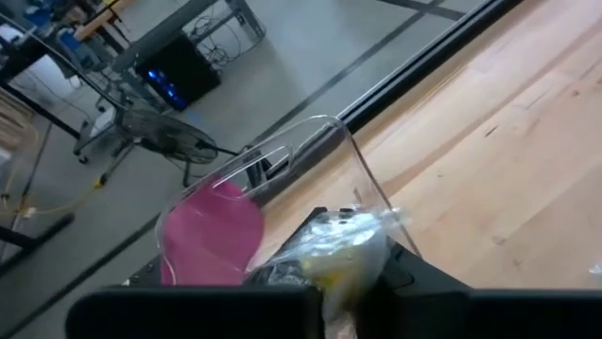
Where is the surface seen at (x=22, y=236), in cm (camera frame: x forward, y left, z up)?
(234.4, 215.2, -51.5)

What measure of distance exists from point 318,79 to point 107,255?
176.7 cm

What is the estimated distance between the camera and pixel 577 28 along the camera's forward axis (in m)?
0.31

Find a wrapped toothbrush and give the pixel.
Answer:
(343, 250)

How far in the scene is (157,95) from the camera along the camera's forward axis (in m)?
2.72

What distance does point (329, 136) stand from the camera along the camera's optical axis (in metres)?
0.36

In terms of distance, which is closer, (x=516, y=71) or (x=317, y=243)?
(x=317, y=243)

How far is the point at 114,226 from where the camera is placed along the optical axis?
2.05m

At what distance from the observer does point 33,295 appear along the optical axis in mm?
1981

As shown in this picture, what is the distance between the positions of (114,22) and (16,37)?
27.36 inches

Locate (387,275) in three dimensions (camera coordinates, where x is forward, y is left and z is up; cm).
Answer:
(6.2, -1.8, -2.1)

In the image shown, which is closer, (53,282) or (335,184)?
(335,184)

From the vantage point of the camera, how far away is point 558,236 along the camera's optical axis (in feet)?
0.70

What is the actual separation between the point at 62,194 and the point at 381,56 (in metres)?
2.92

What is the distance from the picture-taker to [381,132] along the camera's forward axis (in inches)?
13.59

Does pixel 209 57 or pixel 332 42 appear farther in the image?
pixel 209 57

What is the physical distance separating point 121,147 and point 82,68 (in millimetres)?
894

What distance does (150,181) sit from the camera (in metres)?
2.20
